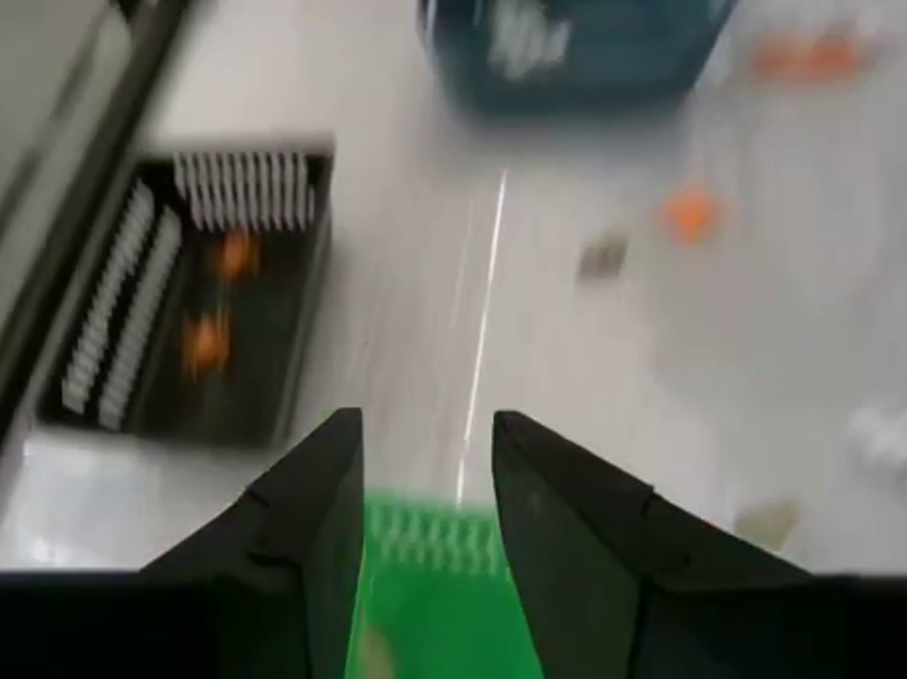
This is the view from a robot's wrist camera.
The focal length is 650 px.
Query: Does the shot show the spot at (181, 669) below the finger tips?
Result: Yes
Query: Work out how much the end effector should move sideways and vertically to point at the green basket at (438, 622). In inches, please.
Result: Right 0.6 inches, down 5.5 inches
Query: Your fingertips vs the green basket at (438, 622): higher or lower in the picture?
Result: Higher
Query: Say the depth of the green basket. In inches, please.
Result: 10.0 inches
